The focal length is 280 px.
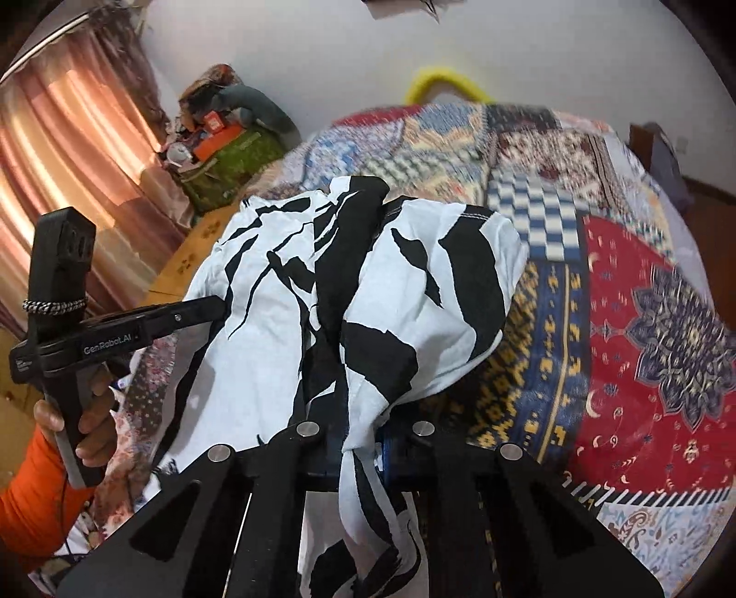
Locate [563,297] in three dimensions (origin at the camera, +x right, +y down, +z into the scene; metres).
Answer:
(0.141, -0.006, 0.160)

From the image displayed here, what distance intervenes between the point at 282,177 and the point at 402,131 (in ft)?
1.00

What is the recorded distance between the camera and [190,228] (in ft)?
4.98

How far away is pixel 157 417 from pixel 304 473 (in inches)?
14.33

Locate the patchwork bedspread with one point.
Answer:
[621, 322]

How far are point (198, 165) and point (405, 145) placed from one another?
4.356ft

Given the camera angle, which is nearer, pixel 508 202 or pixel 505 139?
pixel 508 202

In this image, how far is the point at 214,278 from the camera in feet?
0.64

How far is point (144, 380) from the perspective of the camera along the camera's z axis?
1.162 feet

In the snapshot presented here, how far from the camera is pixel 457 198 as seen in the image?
0.876 ft

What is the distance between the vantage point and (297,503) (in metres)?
0.05

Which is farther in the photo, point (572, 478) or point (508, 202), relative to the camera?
point (508, 202)

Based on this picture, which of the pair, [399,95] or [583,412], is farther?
[399,95]

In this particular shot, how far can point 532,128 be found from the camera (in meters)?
0.36

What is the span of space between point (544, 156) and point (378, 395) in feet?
1.47

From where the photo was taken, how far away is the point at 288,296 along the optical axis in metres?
0.16

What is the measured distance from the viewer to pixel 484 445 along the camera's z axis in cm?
14.2

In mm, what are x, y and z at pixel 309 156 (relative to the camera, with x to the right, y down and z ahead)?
(-113, -340, 580)
